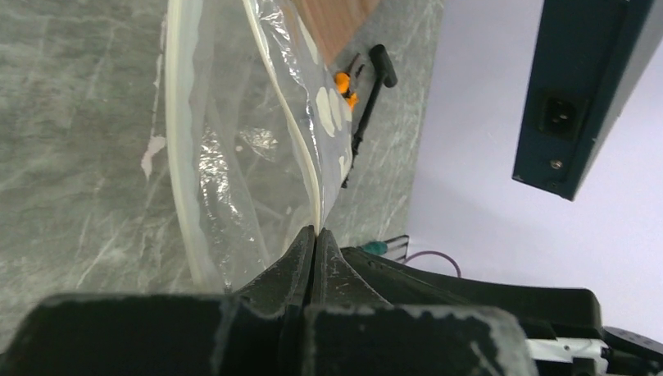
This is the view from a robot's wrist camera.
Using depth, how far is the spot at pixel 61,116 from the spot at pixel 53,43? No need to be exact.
As the crow flies, the spot at pixel 61,116 to the spot at pixel 53,43 is 4 centimetres.

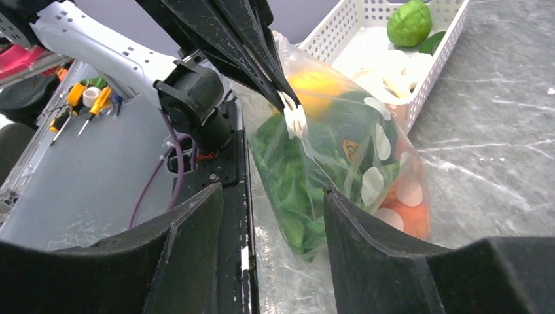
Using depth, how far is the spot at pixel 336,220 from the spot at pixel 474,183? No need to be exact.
As the crow flies, the spot at pixel 336,220 to the spot at pixel 474,183 is 31 centimetres.

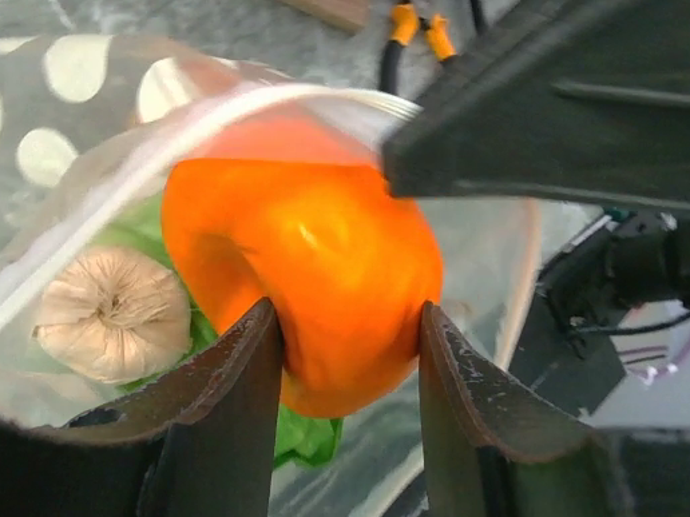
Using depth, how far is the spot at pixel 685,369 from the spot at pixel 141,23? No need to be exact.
As the crow flies, the spot at pixel 685,369 to the spot at pixel 141,23 is 57 centimetres.

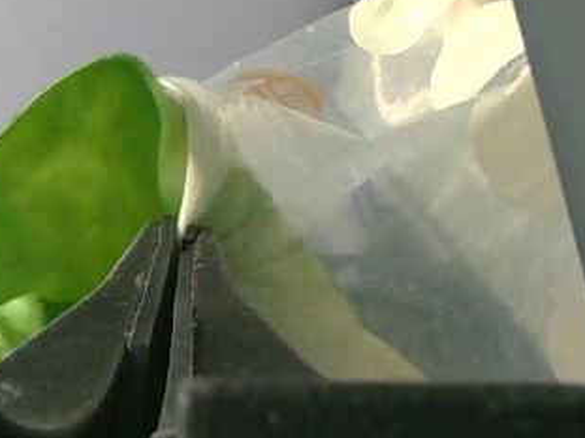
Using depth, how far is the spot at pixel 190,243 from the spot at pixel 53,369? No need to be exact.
As the crow flies, the spot at pixel 190,243 to the spot at pixel 53,369 is 5 centimetres.

